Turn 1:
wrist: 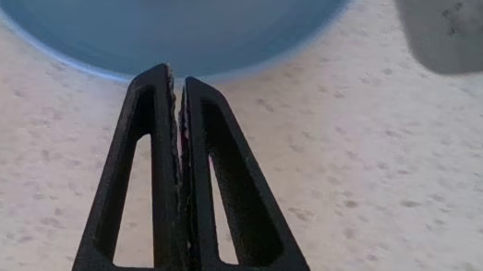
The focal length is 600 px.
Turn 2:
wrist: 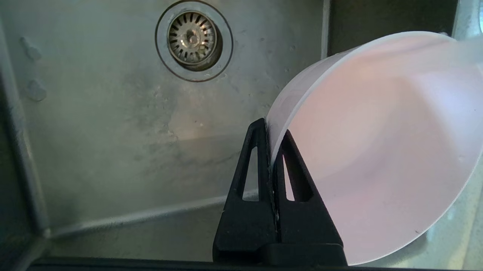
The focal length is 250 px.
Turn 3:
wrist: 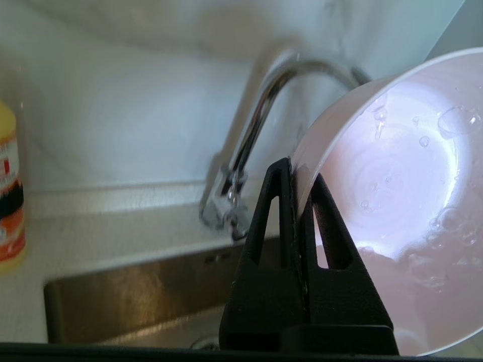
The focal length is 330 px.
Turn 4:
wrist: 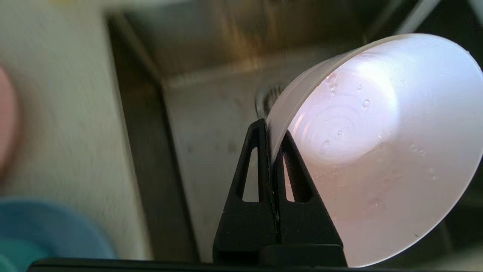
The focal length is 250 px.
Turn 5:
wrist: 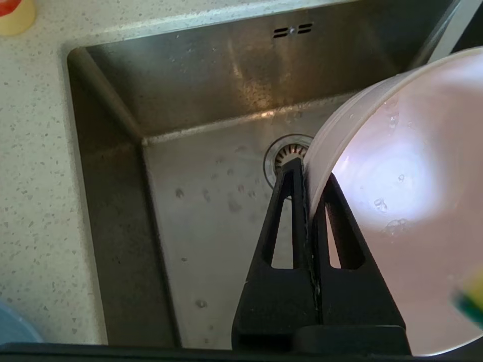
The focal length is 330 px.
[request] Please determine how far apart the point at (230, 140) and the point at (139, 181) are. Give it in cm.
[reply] ~15.1 cm.
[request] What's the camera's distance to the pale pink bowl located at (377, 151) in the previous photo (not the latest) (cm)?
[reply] ~18.8 cm.
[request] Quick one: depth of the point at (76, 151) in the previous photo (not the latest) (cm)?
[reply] ~26.5 cm.
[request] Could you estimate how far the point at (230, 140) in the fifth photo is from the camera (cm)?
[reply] ~52.3 cm.
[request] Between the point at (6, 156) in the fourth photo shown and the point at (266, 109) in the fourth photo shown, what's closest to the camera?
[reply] The point at (6, 156) in the fourth photo shown.
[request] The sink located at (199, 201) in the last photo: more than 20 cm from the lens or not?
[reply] Yep.
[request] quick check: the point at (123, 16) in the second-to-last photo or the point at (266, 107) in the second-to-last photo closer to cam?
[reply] The point at (123, 16) in the second-to-last photo.
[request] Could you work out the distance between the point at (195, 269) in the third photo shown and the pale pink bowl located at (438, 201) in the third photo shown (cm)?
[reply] ~41.2 cm.
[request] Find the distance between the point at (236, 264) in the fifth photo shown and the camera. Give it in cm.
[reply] ~47.4 cm.
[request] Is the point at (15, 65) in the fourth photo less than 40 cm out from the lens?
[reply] Yep.
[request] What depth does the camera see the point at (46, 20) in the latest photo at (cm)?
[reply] ~34.2 cm.
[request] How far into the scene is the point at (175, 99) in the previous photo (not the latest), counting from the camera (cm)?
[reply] ~48.4 cm.
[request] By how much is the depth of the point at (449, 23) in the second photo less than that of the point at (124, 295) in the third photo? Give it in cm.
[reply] 21.2 cm.
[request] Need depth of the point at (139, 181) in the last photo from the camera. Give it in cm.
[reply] ~46.6 cm.
